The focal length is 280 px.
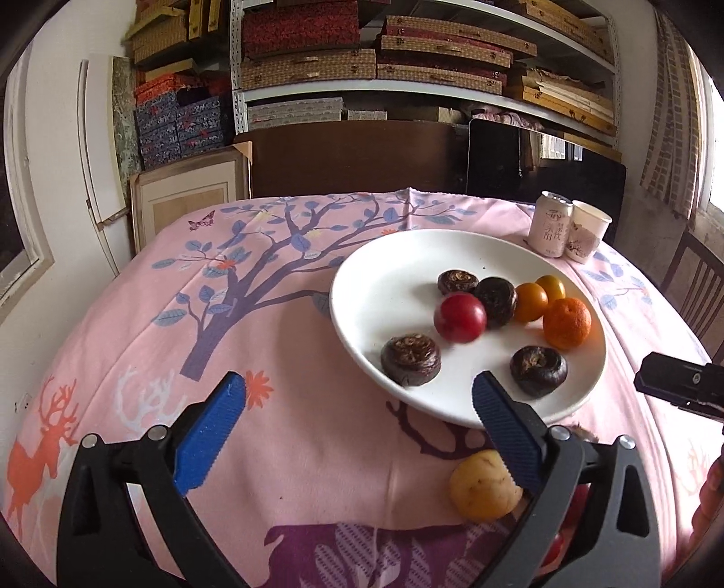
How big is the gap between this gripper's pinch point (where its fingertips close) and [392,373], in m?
0.054

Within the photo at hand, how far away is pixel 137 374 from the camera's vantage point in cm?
18.2

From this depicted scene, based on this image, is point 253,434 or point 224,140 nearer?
point 253,434

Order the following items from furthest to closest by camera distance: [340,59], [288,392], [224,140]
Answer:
[224,140] > [340,59] > [288,392]

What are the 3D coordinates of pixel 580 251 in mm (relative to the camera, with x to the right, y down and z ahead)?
(342, -71, 324)

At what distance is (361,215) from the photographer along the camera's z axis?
435mm

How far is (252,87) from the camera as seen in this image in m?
0.809

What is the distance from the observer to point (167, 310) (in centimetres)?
25.5

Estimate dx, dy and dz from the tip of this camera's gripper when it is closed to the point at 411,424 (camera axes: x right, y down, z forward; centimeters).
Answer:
(3.5, 4.8, 3.5)

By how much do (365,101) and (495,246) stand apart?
102.7 centimetres

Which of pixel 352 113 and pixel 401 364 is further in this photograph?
pixel 352 113

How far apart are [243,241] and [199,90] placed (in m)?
1.240

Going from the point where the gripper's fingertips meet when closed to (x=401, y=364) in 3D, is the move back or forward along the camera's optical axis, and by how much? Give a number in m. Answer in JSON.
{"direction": "forward", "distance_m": 0.044}

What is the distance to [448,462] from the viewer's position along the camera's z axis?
0.468ft

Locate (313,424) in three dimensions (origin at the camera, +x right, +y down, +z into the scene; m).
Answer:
(-0.029, 0.082, 0.167)

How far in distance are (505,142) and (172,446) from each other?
47.13 inches

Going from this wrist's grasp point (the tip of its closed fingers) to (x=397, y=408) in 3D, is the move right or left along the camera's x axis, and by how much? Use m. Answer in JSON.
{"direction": "right", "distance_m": 0.026}

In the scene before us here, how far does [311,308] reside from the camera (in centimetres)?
25.9

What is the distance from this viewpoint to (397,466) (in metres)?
0.144

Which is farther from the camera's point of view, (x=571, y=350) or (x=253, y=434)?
(x=571, y=350)

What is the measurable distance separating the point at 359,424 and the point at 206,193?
1143 mm

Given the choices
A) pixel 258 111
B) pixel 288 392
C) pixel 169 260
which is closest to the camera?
pixel 288 392

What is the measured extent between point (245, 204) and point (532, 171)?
1079 mm

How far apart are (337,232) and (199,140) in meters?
1.095

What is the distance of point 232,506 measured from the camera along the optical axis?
117 millimetres

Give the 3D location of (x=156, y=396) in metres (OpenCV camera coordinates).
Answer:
(-0.162, 0.079, 0.171)

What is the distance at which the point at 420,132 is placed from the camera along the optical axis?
0.931m
